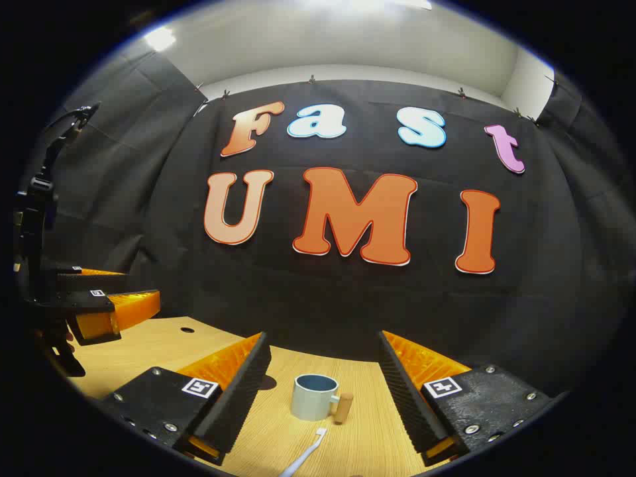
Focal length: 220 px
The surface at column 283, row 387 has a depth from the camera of 35.2 centimeters.
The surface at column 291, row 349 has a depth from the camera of 61.8 centimeters.
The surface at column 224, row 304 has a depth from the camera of 67.9 centimeters.
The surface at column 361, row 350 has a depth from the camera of 57.5 centimeters.
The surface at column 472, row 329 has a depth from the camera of 50.3 centimeters.
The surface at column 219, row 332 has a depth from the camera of 62.4 centimeters.
